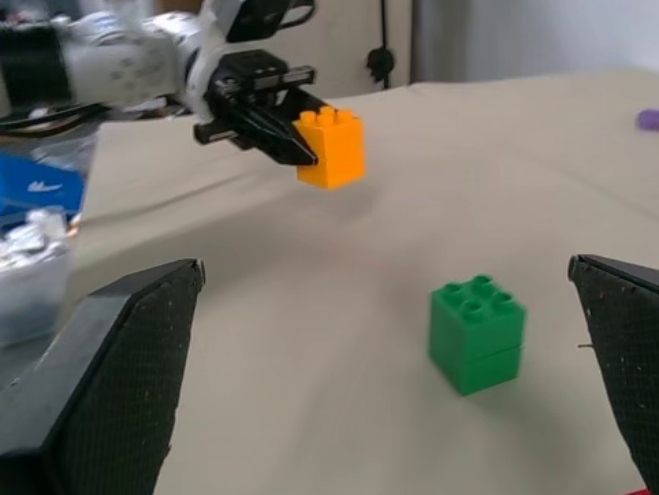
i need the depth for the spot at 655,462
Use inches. 2.9
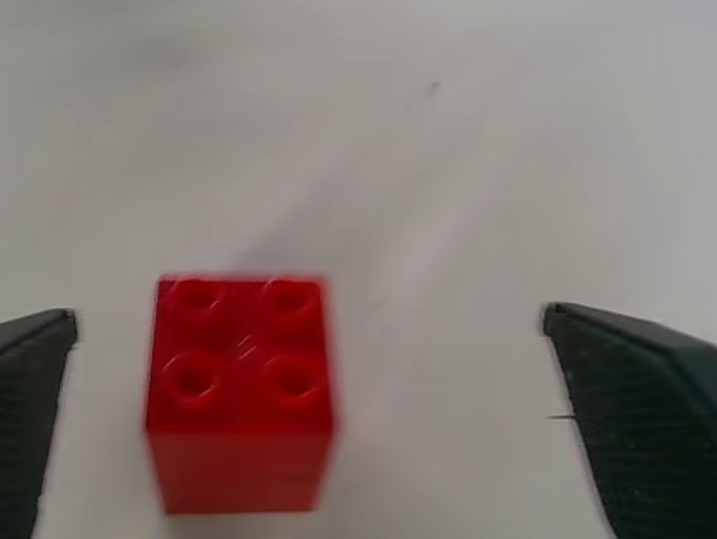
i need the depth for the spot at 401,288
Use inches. 6.7
